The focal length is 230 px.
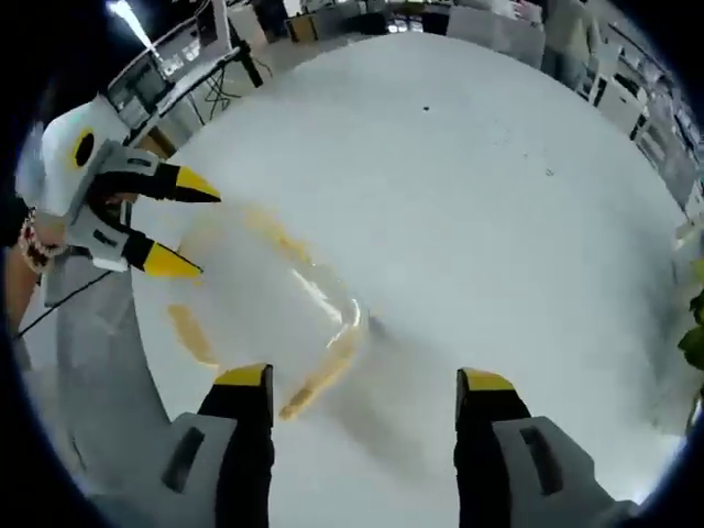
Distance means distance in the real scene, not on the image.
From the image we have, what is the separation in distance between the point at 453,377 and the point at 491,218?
0.170 m

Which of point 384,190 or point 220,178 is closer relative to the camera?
point 384,190

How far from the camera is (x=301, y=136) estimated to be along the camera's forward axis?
320mm

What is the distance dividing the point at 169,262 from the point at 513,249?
313mm

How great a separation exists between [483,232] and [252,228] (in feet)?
0.877

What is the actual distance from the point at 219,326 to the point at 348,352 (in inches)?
5.96

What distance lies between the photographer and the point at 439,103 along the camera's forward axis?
0.316m

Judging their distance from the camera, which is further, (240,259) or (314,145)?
(314,145)

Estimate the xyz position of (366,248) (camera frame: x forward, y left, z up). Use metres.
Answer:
(0.232, -0.007, 0.020)

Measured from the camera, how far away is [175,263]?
0.134 meters

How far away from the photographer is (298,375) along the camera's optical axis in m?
0.195

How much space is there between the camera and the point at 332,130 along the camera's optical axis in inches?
12.38

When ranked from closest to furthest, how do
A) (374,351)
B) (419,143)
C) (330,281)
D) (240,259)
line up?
(374,351) < (330,281) < (240,259) < (419,143)

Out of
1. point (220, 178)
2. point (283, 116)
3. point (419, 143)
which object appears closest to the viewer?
point (419, 143)

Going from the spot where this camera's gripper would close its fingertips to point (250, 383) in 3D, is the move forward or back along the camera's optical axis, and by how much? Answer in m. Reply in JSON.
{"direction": "back", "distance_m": 0.046}

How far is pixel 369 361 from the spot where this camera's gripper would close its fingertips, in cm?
7.0

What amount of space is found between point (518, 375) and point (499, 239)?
0.141 metres

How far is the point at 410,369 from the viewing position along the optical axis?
185 mm

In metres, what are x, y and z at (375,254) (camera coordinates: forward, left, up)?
(0.228, -0.015, 0.013)

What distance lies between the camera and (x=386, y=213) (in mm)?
243

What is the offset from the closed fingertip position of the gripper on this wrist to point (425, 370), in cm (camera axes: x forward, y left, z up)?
(5.5, -4.5, -3.3)

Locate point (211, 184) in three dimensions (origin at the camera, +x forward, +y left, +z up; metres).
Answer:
(0.320, 0.252, 0.142)

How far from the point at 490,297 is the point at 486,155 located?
0.651 feet

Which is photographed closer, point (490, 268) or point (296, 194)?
point (490, 268)

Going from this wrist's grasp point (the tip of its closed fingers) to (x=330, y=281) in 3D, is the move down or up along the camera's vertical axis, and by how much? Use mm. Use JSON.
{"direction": "up", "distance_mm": 42}

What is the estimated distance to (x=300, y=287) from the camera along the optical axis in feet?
0.745

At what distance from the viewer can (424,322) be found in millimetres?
198
